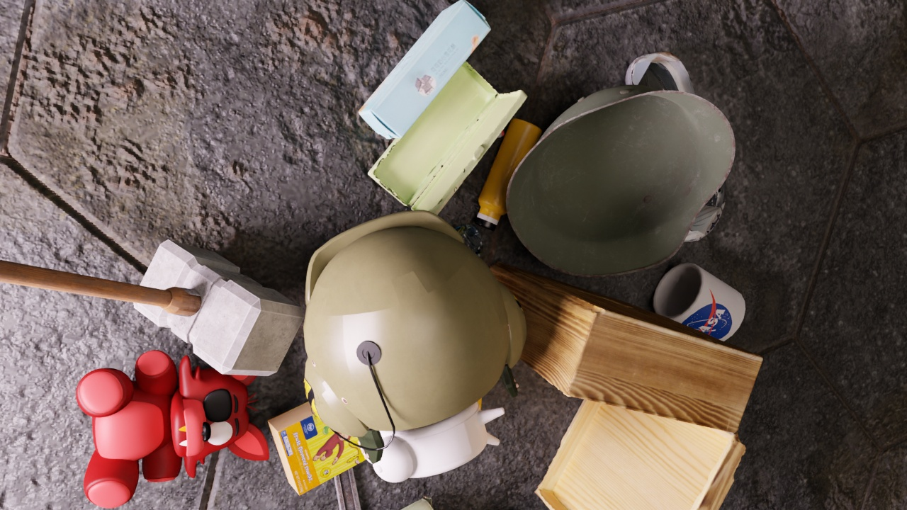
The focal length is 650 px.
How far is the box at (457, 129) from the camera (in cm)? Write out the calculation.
Edge pixels: (489, 84), (398, 201)
Real span ≈ 17.8 cm
Apparent span = √((489 − 398)² + (201 − 84)²) = 148 px
Depth = focal length × real span / apparent span = 650 × 17.8 / 148 = 78.2 cm
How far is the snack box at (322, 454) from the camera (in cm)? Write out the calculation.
Edge pixels: (293, 408), (332, 478)
Real span ≈ 10.1 cm
Apparent span = √((332 − 293)² + (478 − 408)²) = 80 px
Depth = focal length × real span / apparent span = 650 × 10.1 / 80 = 82.1 cm
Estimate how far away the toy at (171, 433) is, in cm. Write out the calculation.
Edge pixels: (82, 488), (261, 431)
Real span ≈ 21.3 cm
Apparent span = √((261 − 82)² + (488 − 431)²) = 188 px
Depth = focal length × real span / apparent span = 650 × 21.3 / 188 = 73.6 cm
